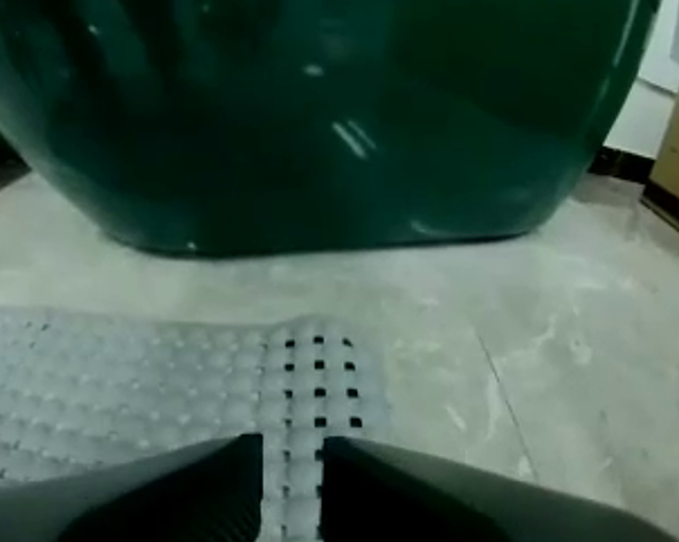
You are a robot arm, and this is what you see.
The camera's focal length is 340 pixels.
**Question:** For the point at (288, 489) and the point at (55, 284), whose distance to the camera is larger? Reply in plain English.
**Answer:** Comparing the point at (288, 489) with the point at (55, 284), the object at greater depth is the point at (55, 284).

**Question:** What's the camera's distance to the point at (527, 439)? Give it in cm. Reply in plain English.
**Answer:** The picture puts the point at (527, 439) at a depth of 25.5 centimeters.

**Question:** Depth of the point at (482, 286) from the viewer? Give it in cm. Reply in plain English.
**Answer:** The point at (482, 286) sits 42.3 centimeters from the camera.

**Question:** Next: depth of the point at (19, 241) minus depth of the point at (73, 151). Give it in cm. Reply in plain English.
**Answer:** From the camera, the point at (19, 241) is more distant than the point at (73, 151) by 13.2 centimeters.

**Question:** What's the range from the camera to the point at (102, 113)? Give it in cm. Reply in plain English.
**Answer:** The distance between the lens and the point at (102, 113) is 26.9 centimeters.

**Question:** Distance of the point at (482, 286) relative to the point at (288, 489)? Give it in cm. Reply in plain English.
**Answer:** From the point at (288, 489) to the point at (482, 286) it is 33.1 centimeters.

